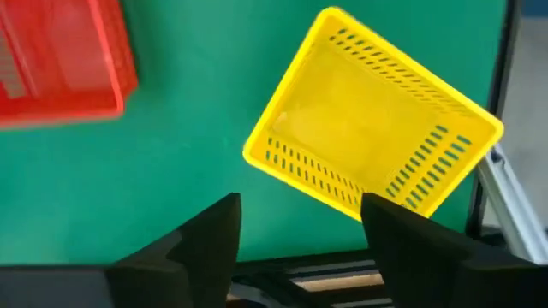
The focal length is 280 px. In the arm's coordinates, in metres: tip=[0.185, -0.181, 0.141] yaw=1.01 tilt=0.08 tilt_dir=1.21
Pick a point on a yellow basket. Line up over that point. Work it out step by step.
Yellow basket: pixel (368, 146)
Where the gripper would land: (274, 121)
Gap right in the picture ≈ 0.095 m
Gap up in the picture ≈ -0.028 m
Picture right, in the arm's axes = (cos(yaw), sin(yaw)) = (cos(1.01), sin(1.01)) = (0.532, 0.847)
Picture up, in the arm's axes = (-sin(yaw), cos(yaw)) = (-0.847, 0.532)
Move = gap right × picture right + gap up × picture up = 0.095 × (0.532, 0.847) + (-0.028) × (-0.847, 0.532) = (0.074, 0.066) m
Goal = tip + move = (0.185, -0.181) + (0.074, 0.066) = (0.259, -0.115) m
Distance to move = √(0.074² + 0.066²) = 0.099 m
Lined up before moving (within 0.02 m)? 0.099 ≥ 0.02, so no
